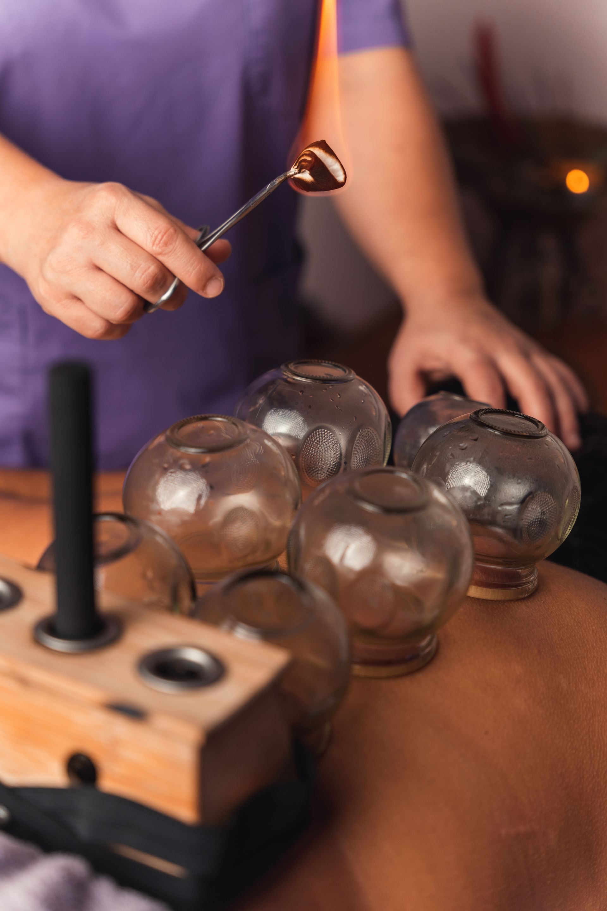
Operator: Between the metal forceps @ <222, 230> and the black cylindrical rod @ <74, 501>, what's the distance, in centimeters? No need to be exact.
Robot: 26
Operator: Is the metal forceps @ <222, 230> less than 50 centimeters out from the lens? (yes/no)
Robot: no
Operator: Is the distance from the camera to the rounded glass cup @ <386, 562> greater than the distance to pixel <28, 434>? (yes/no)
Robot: no
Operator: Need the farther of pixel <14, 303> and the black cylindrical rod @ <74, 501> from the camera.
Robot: pixel <14, 303>
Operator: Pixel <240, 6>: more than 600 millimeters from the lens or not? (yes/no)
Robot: yes
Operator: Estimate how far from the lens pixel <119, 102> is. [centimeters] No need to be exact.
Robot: 103
